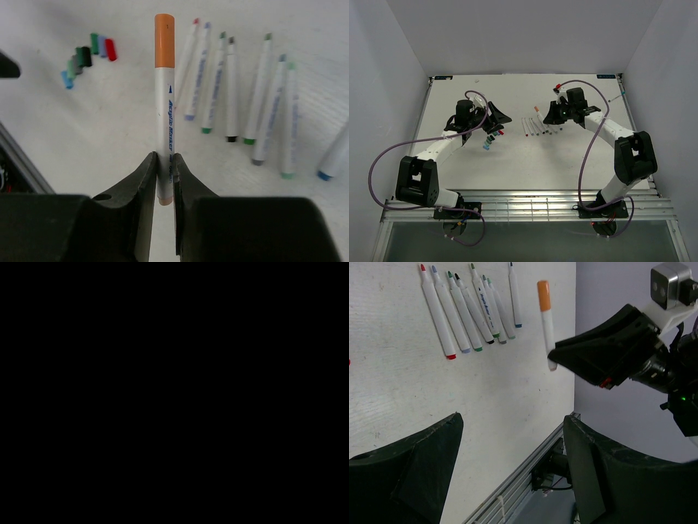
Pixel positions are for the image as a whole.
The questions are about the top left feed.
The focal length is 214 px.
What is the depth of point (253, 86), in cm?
22.2
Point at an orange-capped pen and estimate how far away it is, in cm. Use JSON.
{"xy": [164, 109], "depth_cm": 13.3}
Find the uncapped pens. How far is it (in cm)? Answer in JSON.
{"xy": [232, 93], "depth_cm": 22.6}
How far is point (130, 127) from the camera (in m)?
0.310
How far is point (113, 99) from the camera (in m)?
0.322
